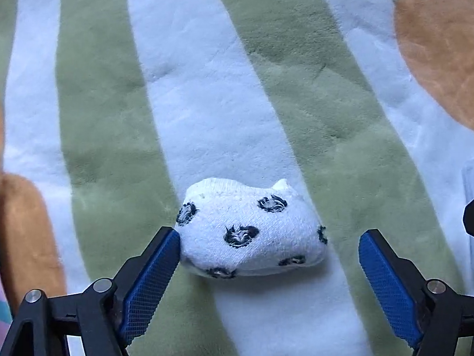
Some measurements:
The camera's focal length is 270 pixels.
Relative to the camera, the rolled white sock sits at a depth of 10.3 centimetres.
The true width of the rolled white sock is 3.7 centimetres.
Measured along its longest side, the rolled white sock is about 6.5 centimetres.
